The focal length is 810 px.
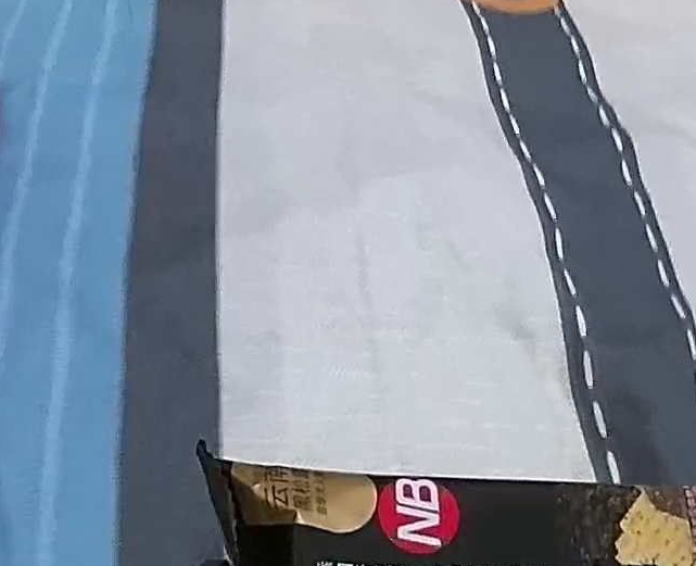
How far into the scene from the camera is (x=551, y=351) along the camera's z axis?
289 millimetres

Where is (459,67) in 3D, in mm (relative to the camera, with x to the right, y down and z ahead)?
(52, -104, 379)

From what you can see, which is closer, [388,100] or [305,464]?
[305,464]

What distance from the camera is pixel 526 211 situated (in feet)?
1.075

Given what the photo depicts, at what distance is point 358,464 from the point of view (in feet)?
0.837

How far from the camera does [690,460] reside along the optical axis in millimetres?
267

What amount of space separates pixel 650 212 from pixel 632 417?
10.9 centimetres

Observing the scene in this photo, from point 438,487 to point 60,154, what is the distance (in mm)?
226

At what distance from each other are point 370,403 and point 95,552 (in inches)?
4.03

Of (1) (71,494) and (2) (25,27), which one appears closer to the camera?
(1) (71,494)

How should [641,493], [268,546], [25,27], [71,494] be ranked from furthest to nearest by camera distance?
[25,27] → [71,494] → [641,493] → [268,546]

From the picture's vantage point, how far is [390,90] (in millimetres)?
361

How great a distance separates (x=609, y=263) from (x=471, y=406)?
0.094 meters

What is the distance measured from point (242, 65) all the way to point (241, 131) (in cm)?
4.3

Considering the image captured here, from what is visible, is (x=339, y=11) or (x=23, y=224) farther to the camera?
(x=339, y=11)

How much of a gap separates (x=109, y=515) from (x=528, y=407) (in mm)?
145

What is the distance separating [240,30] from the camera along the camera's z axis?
1.225 ft

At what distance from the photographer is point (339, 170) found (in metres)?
0.328

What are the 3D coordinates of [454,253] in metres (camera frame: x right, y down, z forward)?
(0.040, -0.012, 0.309)

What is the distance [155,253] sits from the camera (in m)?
0.294

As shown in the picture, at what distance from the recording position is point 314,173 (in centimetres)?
32.5

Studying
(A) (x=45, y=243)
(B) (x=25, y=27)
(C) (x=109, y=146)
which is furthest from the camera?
(B) (x=25, y=27)

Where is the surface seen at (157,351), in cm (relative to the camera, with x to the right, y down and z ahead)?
(-6.5, 2.2, 27.1)
